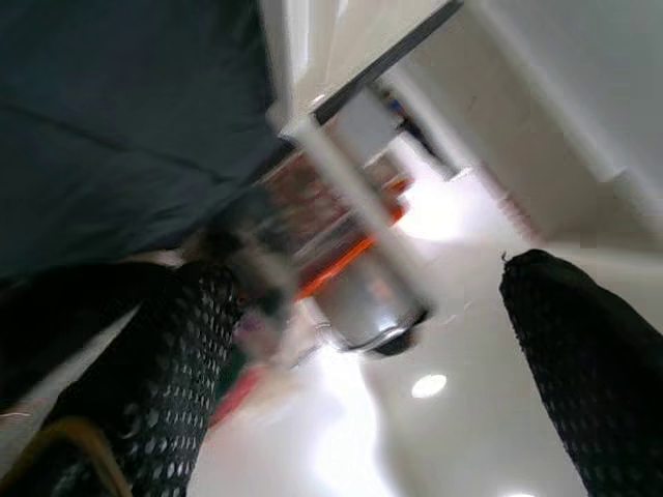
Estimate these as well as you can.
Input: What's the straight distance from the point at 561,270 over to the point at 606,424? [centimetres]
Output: Roughly 2.9 centimetres
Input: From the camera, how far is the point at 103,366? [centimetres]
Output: Roughly 6.1 centimetres
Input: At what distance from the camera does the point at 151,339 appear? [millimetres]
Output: Roughly 66 millimetres
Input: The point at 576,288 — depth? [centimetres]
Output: Roughly 7.5 centimetres
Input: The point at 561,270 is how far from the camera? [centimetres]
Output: Roughly 8.1 centimetres
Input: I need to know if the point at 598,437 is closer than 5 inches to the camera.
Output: Yes
